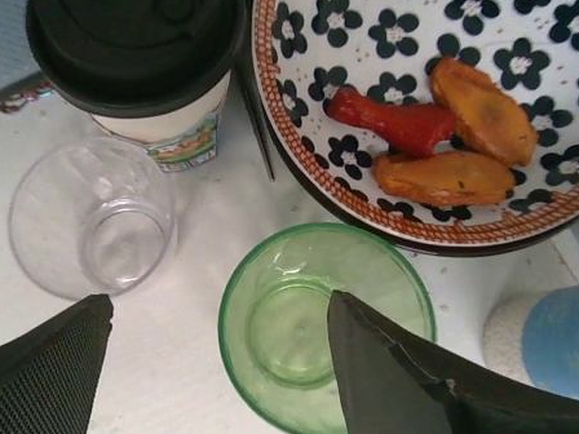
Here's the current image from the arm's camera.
Operator: For alignment with the coffee cup at (136, 14), is a left correction of the hand required? Answer yes or no.
Robot: Yes.
Operator: Do you need to move left to be aligned with the flowered plate at (361, 10)? Answer yes or no.
Robot: No.
Operator: Tell me the distance from the camera to the flowered plate at (361, 10). [centimetres]
Robot: 26.9
Operator: Robot self-check: advance 6 centimeters in gripper direction; still short of the coffee cup at (136, 14)? Answer yes or no.
Robot: Yes.
